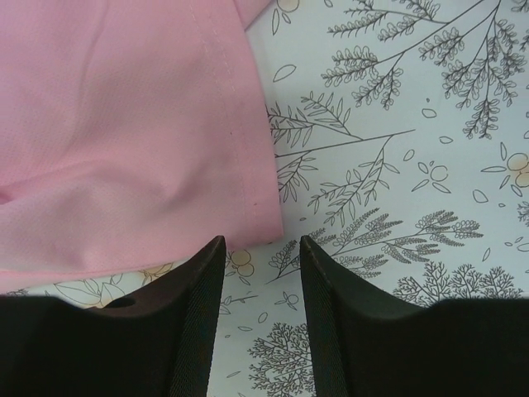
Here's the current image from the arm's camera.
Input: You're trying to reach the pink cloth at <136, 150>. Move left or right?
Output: Left
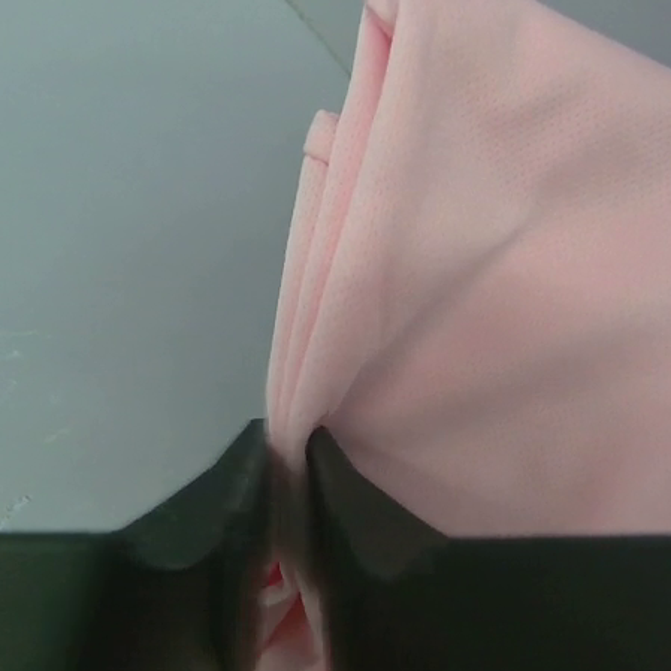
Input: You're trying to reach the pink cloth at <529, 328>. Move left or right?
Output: Right
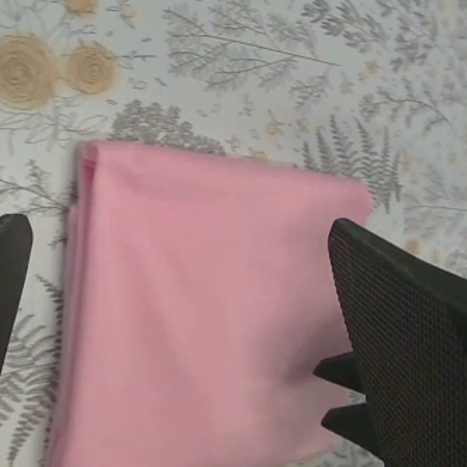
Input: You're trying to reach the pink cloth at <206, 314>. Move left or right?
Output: Right
